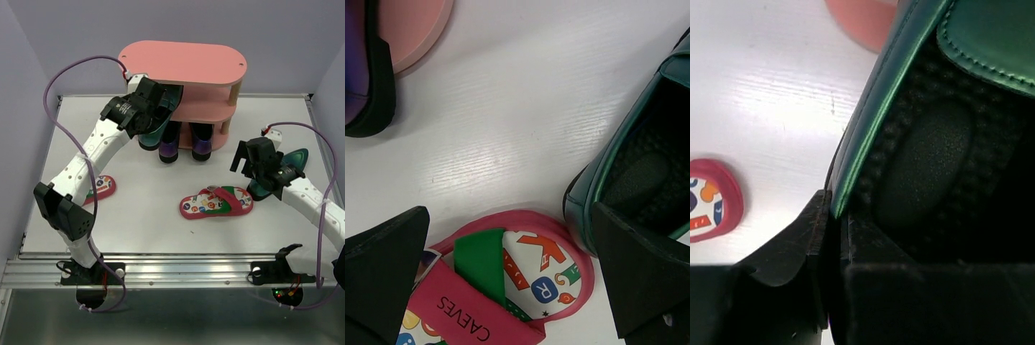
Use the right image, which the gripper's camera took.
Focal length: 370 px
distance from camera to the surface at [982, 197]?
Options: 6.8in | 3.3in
6.8in
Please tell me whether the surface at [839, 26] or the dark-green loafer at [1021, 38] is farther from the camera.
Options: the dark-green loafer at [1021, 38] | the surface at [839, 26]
the surface at [839, 26]
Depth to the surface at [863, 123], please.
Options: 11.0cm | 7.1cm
11.0cm
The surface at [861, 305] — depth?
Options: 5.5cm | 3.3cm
3.3cm
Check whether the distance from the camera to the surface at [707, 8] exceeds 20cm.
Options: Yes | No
Yes
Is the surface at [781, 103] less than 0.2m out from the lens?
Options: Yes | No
No
